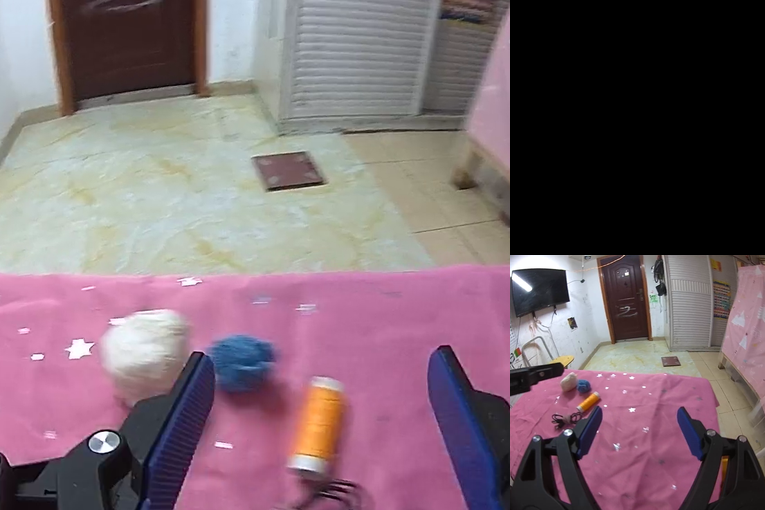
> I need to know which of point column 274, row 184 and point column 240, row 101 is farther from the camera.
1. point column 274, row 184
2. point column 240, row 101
2
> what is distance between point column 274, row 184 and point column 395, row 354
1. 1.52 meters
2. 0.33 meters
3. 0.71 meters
1
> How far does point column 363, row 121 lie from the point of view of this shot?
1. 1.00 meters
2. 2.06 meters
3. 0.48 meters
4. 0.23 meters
2
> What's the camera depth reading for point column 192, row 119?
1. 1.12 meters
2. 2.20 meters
2
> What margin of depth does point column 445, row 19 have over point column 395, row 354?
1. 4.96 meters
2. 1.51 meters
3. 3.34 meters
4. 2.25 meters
2
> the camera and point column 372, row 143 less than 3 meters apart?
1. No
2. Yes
2
